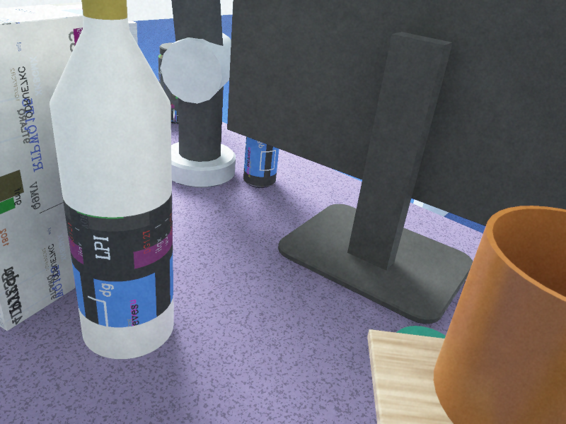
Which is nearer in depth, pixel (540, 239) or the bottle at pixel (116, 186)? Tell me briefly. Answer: Pixel (540, 239), by the look of it.
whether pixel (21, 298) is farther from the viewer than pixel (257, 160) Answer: No.
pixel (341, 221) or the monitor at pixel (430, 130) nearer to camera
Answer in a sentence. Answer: The monitor at pixel (430, 130) is closer.
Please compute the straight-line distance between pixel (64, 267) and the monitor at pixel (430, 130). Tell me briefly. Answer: Approximately 42 centimeters.
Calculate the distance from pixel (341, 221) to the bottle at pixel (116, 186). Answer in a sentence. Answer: It's about 39 centimeters.
